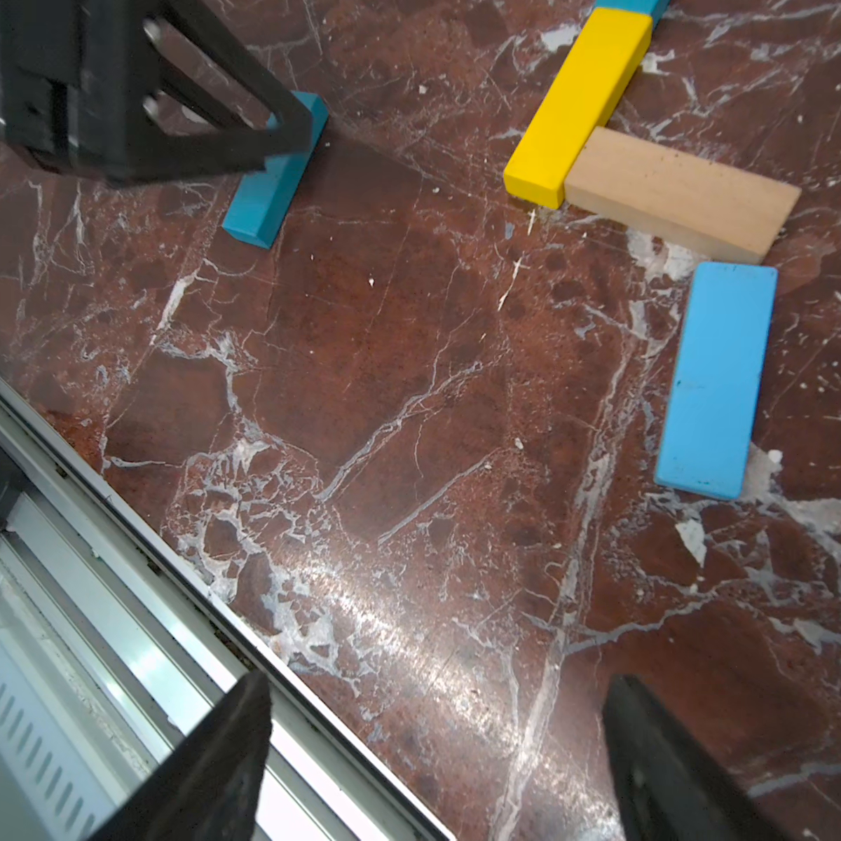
Operator: How far from the camera would you say the light-blue block near (722, 348) is?
Options: 19 cm | 6 cm | 10 cm | 34 cm
Robot: 19 cm
Operator: Actual length of the light-blue block near (722, 348), please.
Options: 18 cm | 9 cm
Robot: 9 cm
